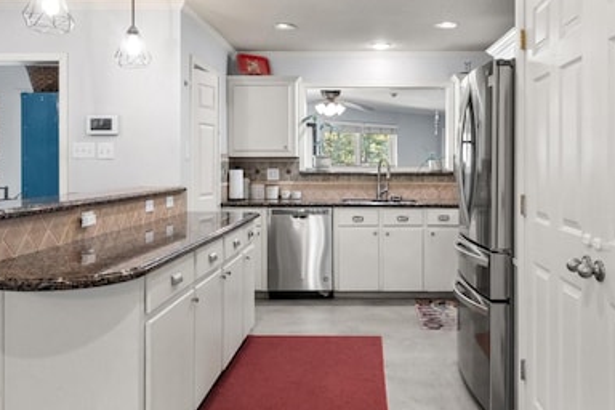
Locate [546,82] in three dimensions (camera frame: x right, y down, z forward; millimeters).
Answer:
(948, -485, 2080)

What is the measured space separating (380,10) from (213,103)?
1.73m

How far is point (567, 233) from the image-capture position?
1.89 m

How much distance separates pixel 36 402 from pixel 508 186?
82.5 inches

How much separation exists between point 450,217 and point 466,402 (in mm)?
2400

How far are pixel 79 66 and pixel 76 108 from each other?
0.31 meters

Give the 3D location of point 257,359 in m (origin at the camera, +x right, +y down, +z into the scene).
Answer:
(-0.32, 0.98, 3.58)

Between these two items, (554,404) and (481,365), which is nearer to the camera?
(554,404)

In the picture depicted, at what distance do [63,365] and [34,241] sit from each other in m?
0.60

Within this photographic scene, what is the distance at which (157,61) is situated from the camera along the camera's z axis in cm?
402

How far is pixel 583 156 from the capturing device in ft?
5.70

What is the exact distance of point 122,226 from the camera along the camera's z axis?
119 inches

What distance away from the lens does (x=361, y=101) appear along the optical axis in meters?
5.71

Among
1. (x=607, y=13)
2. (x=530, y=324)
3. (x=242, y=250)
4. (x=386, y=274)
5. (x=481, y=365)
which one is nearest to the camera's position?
(x=607, y=13)

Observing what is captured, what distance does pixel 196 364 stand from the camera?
259 centimetres

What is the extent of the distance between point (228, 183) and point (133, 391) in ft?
12.1

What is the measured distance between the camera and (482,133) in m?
2.61

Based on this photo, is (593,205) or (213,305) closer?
(593,205)

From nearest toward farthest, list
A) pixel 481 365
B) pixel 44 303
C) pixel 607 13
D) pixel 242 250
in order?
pixel 607 13
pixel 44 303
pixel 481 365
pixel 242 250

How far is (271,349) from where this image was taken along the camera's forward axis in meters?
3.76

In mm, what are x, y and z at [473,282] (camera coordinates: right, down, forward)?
(875, 405, 2843)

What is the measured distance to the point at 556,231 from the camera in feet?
6.55

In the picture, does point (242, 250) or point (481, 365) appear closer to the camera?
point (481, 365)
